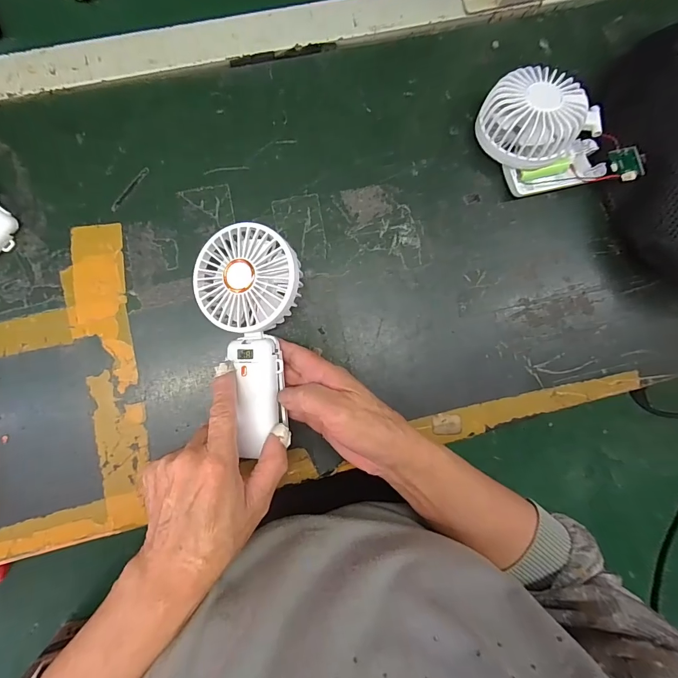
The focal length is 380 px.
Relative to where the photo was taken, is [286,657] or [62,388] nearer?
[286,657]

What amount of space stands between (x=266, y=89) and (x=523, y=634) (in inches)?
18.14

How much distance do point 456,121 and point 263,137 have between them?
194 mm

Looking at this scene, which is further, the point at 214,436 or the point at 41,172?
the point at 41,172

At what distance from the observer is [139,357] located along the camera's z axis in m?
0.330

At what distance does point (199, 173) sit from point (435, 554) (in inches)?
14.68

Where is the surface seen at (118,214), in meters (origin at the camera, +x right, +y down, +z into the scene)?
(-0.205, -0.116, 0.329)

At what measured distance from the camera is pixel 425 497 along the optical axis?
0.300 meters

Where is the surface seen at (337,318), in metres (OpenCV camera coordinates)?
(-0.002, -0.021, 0.355)

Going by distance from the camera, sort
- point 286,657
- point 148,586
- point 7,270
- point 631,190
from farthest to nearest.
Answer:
1. point 631,190
2. point 7,270
3. point 148,586
4. point 286,657

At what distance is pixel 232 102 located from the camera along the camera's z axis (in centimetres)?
34.7

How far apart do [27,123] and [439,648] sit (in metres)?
0.509

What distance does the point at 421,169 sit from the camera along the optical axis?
372mm

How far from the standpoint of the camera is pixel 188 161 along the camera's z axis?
0.339 metres

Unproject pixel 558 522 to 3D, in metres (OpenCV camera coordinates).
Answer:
(0.182, 0.152, 0.336)

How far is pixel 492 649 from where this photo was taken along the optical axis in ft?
0.714

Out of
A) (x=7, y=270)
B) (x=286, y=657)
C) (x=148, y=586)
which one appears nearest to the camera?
(x=286, y=657)

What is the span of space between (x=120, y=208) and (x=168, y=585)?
1.004 feet

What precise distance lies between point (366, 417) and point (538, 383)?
0.669ft

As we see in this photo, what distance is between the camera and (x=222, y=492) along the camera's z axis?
0.807 feet

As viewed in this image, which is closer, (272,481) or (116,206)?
(272,481)

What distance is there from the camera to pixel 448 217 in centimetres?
37.2

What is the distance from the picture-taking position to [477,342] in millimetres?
373
